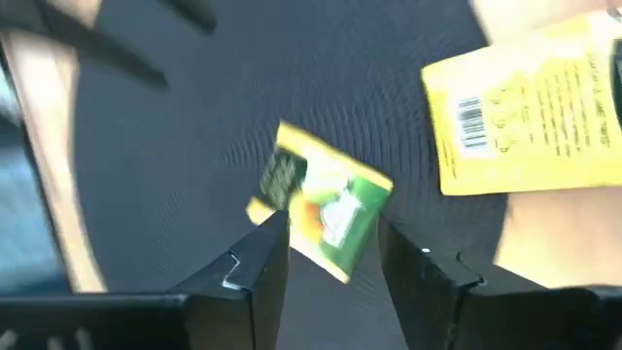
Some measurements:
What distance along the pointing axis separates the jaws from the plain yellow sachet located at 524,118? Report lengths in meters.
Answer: 0.034 meters along the approach axis.
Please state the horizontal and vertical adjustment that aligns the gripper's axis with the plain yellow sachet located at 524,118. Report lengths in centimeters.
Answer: The gripper should go 7.9 centimeters right and 3.1 centimeters up.
